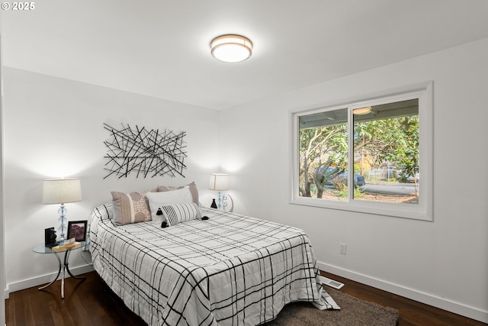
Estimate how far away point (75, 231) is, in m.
2.988
